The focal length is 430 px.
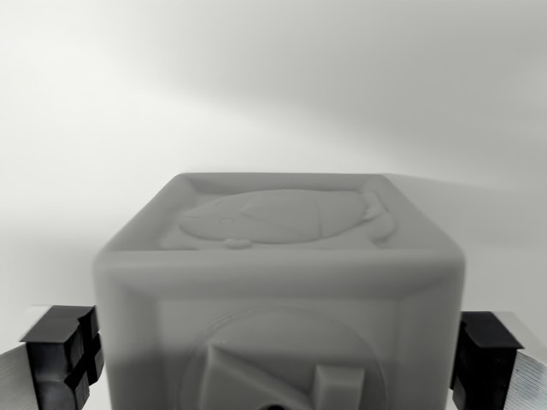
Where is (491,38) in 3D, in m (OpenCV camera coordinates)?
(0.049, -0.039, 0.102)

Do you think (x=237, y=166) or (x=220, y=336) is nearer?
(x=220, y=336)

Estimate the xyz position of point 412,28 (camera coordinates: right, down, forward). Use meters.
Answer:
(0.031, -0.041, 0.101)

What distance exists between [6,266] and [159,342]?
0.073m

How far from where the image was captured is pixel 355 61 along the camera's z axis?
103mm

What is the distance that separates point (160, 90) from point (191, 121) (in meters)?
0.010

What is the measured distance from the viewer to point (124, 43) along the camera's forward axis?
0.336 feet

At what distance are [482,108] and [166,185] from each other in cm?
8.0

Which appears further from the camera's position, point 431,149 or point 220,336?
point 431,149

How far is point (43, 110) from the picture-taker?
0.350 feet

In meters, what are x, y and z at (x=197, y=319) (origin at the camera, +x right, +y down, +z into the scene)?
(-0.013, 0.018, 0.069)

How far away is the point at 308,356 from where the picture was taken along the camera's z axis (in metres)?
0.070

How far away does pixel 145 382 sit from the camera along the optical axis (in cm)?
7.2

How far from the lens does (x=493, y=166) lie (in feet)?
0.361

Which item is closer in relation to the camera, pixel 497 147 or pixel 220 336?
pixel 220 336

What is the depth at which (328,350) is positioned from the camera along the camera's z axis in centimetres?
7.0

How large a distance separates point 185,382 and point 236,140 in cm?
5.9

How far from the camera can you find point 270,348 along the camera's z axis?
70 millimetres

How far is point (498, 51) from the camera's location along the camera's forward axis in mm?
102

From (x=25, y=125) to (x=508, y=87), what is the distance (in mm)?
118
